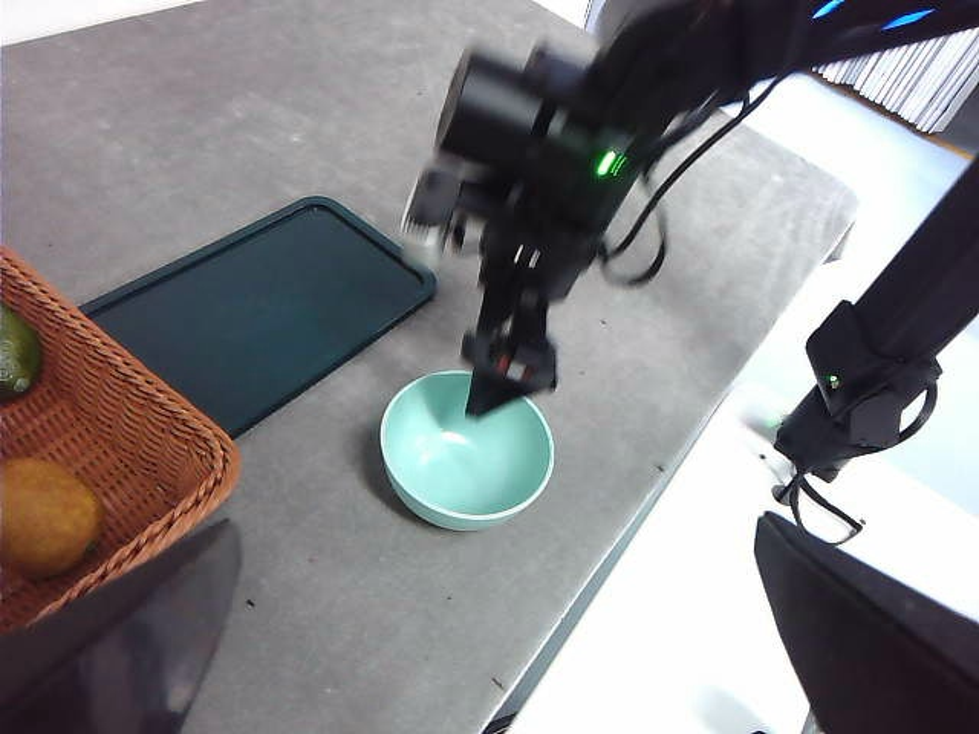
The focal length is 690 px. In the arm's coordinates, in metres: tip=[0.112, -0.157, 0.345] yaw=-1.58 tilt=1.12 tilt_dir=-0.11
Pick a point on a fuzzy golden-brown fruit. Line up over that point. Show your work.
Fuzzy golden-brown fruit: pixel (48, 516)
Going straight down, the gripper lands: below the image
Gap right in the image ≈ -0.201 m
Gap up in the image ≈ 0.140 m
Image right, in the arm's axes = (cos(yaw), sin(yaw)) = (cos(-1.58), sin(-1.58)) = (-0.009, -1.000)
Image up, in the arm's axes = (-sin(yaw), cos(yaw)) = (1.000, -0.009)
Move = gap right · image right + gap up · image up = -0.201 · (-0.009, -1.000) + 0.140 · (1.000, -0.009) = (0.142, 0.200) m
New position = tip + move = (0.112, -0.157) + (0.142, 0.200) = (0.254, 0.043) m
Length of the move = √(0.142² + 0.200²) = 0.245 m
Lined up before moving (within 0.02 m)? 0.245 ≥ 0.02, so no
